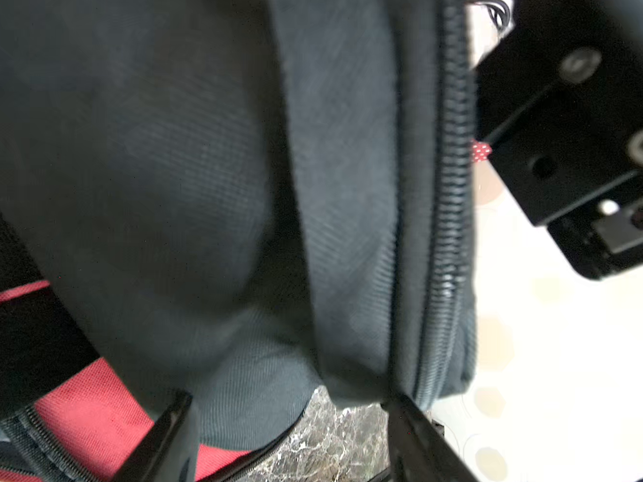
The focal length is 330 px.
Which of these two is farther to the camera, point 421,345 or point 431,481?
point 421,345

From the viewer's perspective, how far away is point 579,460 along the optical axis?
0.658m

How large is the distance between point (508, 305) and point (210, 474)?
713 mm

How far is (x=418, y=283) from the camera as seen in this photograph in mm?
83

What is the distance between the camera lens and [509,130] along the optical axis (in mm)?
102

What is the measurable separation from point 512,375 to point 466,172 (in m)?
0.803

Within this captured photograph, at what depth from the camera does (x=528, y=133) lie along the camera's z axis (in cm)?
10.0

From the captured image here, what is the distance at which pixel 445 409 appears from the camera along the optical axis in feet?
2.612

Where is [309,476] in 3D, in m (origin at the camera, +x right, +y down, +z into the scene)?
(-0.017, 0.277, 0.423)

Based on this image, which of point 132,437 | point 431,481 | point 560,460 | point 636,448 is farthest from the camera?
point 560,460

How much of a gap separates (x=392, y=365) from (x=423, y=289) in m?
0.026

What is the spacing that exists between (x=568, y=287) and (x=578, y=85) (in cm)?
75.7

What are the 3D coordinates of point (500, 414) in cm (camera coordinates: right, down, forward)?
(36.9, 33.7, 73.5)

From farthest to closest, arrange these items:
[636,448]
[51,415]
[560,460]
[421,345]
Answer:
[560,460] > [636,448] > [51,415] > [421,345]

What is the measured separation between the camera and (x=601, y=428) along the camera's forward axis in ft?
2.116

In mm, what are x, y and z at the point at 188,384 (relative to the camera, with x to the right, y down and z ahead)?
(-42, 42, 101)

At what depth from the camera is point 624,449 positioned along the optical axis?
0.626 meters

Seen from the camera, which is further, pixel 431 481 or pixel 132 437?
pixel 132 437

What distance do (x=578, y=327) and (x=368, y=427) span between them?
456 mm

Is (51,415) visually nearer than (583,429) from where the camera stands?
Yes

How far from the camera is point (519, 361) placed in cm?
72.8

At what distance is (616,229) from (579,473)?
78.8 cm

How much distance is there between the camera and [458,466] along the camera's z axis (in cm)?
7.1
